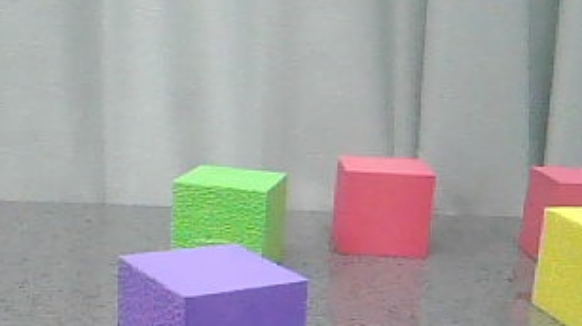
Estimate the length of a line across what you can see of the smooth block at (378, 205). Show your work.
Physical span ≈ 6.7 cm
Endpoints: (333, 203), (432, 209)
Span in the image = √((432 − 333)² + (209 − 203)²) = 99 px
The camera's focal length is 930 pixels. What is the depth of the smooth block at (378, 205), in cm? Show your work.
Depth = focal length × physical span / span in the image = 930 × 6.7 / 99 = 62.9 cm
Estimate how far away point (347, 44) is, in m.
0.740
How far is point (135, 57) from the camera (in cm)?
73.6
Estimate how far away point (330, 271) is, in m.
0.608
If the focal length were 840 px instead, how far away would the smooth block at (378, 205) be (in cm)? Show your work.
Depth = focal length × physical span / span in the image = 840 × 6.7 / 99 = 56.8 cm
